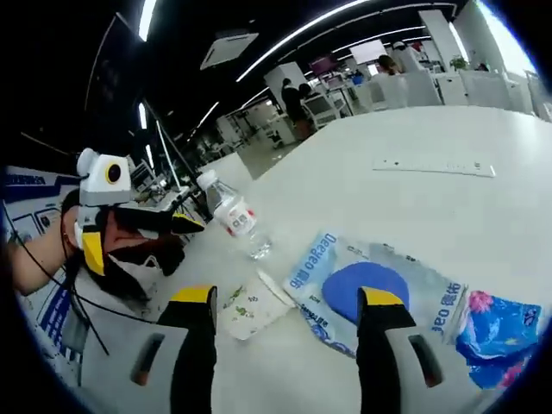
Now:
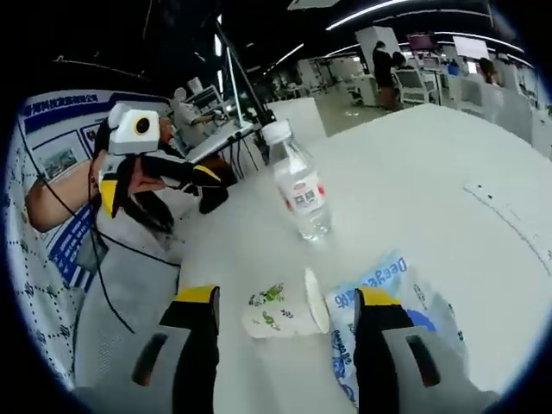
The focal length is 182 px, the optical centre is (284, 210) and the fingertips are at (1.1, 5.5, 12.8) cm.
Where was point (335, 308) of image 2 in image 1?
[293, 290]
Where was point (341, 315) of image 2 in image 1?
[300, 293]
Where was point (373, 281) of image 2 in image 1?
[312, 258]
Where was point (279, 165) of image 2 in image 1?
[216, 207]
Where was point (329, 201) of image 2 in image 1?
[265, 226]
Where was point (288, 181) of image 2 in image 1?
[224, 211]
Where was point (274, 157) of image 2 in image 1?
[212, 203]
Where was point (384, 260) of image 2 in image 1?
[314, 239]
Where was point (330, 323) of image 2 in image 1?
[294, 302]
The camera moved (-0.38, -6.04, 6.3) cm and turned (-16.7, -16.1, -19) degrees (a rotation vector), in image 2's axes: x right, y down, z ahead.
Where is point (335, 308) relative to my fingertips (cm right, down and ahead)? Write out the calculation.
Match in image 1: (293, 290)
Lens distortion: too large to triangulate
Depth ≈ 17.3 cm
Right of the camera ≈ 5.5 cm
Down from the camera ≈ 10.7 cm
From the fingertips = (right, down, depth) - fingertips = (5.5, 10.7, 17.3) - (1.1, 5.5, 12.8) = (4.4, 5.2, 4.5) cm
Would closing now pinch that exact spot? no
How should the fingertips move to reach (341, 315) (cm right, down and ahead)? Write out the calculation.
Match in image 1: (300, 293)
Lens distortion: too large to triangulate
Depth ≈ 16.5 cm
Right of the camera ≈ 6.0 cm
Down from the camera ≈ 11.2 cm
From the fingertips = (right, down, depth) - fingertips = (6.0, 11.2, 16.5) - (1.1, 5.5, 12.8) = (4.9, 5.7, 3.7) cm
Would closing now pinch that exact spot? no
